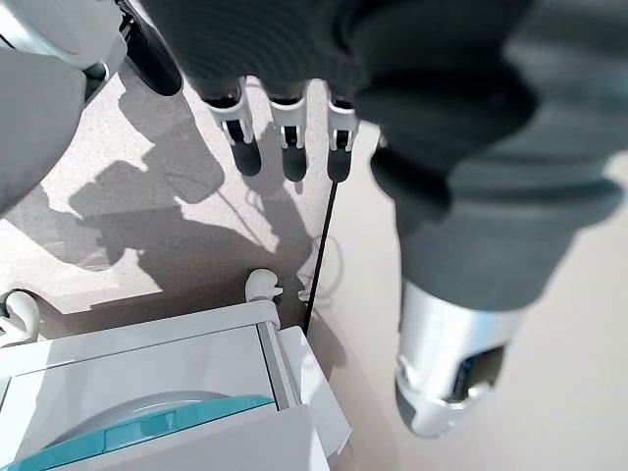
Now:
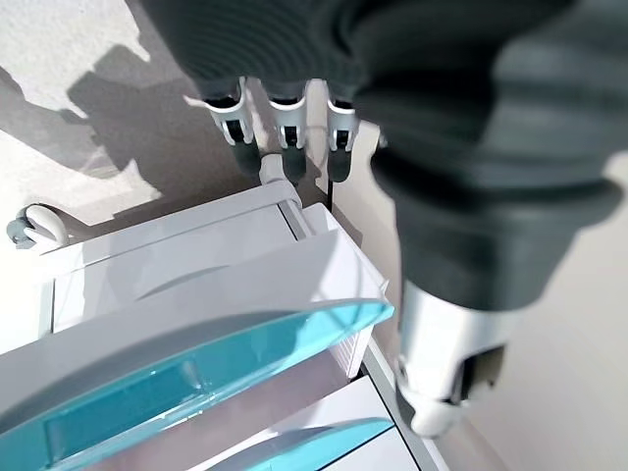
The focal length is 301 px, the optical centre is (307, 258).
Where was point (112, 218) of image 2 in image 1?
[89, 309]
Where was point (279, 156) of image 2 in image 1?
[267, 271]
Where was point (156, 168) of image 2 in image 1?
[149, 271]
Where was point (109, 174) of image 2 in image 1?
[101, 269]
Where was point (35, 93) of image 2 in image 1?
[57, 201]
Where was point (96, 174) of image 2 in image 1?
[89, 269]
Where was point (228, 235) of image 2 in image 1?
[199, 351]
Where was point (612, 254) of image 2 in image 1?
out of view
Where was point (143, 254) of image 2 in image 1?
[107, 360]
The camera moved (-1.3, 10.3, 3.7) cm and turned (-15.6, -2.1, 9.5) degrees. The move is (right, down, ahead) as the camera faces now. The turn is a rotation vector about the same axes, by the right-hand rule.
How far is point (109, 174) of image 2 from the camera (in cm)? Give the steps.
In image 1: (101, 269)
Lens distortion: small
Corrected for the turn = (101, 269) rotated by (15.6, 2.1, -9.5) degrees = (112, 220)
Disparity in y = 220 - 174 = 46 px
Pixels from centre = 220 - 258 = -38 px
Depth = (focal length · move down - pixels from centre · move ahead) / disparity = (301 · 10.3 - (-38) · 3.7) / 46 = (3100.3 - (-140.6)) / 46 = 3240.9 / 46 = 70.5 cm
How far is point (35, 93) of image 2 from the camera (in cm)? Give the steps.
In image 1: (57, 201)
Lens distortion: too large to triangulate
Depth ≈ 57.1 cm
